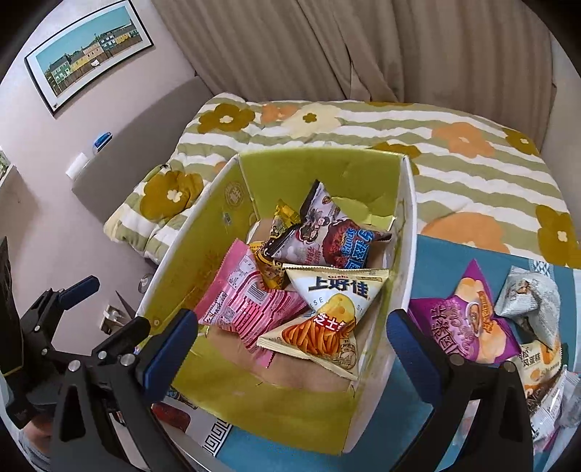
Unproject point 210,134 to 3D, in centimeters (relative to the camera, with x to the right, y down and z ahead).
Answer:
(-40.2, -56.1, 94.3)

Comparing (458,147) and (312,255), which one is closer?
(312,255)

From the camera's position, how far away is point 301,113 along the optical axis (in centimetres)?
93.5

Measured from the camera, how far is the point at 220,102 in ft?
3.435

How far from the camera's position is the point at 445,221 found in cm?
49.0

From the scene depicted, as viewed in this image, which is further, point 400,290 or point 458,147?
point 458,147

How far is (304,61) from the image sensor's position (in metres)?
0.963

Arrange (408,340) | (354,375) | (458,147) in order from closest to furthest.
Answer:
(408,340) → (354,375) → (458,147)

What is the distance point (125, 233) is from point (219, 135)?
62.0cm

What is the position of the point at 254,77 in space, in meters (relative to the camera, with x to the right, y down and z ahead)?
(-0.244, -1.124, 1.138)

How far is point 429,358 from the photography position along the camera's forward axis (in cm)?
6.8

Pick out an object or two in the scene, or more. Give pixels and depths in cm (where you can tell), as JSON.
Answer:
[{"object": "gold packet", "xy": [283, 222]}, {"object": "grey-and-red packet", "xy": [327, 232], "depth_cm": 25.4}, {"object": "teal cloth", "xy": [436, 261], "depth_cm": 27.4}, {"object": "grey crumpled packet", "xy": [530, 301]}, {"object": "purple chip packet", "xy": [468, 320], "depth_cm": 15.5}, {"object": "cardboard box", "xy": [214, 236], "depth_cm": 31.6}]

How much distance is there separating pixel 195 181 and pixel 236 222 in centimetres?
60.9

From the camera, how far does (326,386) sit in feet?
0.714

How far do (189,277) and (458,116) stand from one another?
3.849 feet

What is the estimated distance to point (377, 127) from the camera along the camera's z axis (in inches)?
30.85

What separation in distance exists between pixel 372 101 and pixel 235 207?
1005 millimetres

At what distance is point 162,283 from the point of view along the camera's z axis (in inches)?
9.37
